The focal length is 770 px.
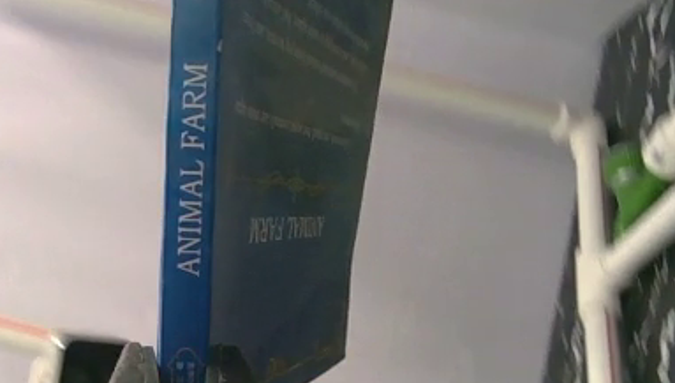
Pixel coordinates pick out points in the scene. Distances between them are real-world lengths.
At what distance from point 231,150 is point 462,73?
0.797m

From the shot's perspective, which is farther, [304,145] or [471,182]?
[471,182]

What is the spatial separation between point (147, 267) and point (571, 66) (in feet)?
1.720

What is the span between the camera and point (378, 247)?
84.7 cm

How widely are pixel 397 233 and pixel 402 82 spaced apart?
16.1cm

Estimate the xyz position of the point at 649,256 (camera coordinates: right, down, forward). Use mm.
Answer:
(245, 55, 660)

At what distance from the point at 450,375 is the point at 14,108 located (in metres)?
0.552

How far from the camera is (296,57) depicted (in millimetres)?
161

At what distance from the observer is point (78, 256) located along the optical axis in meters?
0.778

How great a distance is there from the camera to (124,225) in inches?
31.31

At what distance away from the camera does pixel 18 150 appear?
0.794m

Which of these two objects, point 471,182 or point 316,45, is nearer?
point 316,45

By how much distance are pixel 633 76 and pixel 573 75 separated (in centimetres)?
11.3

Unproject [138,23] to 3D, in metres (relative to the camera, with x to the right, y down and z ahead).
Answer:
(-0.211, -0.176, 0.801)

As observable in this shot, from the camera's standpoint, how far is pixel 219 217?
0.129 metres

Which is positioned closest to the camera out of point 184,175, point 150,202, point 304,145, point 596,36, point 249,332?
point 184,175

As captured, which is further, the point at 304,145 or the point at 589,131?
the point at 589,131

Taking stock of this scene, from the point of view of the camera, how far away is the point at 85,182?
799mm

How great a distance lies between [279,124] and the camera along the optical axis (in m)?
0.157

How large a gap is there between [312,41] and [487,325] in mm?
721

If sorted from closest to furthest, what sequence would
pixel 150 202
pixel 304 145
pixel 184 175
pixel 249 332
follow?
pixel 184 175, pixel 249 332, pixel 304 145, pixel 150 202

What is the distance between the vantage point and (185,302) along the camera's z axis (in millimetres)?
125

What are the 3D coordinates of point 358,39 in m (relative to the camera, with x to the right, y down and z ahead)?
(0.004, -0.037, 0.199)
